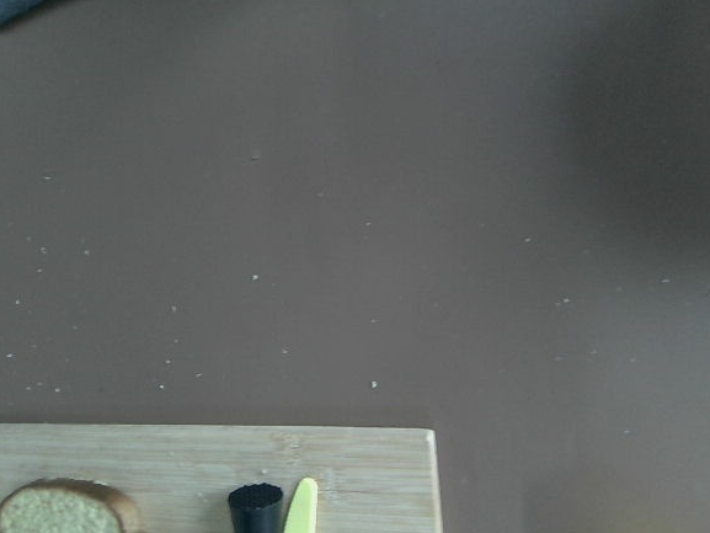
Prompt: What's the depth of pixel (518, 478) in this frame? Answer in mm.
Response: 326 mm, roughly.

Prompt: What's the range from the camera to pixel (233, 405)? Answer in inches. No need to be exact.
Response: Somewhere near 15 in.

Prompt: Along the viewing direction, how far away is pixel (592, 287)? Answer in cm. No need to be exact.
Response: I'd say 31 cm.

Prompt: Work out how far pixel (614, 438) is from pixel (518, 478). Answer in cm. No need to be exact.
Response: approx 6 cm

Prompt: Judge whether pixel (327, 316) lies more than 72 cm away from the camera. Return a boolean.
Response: False

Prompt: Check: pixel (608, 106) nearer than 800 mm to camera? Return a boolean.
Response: True

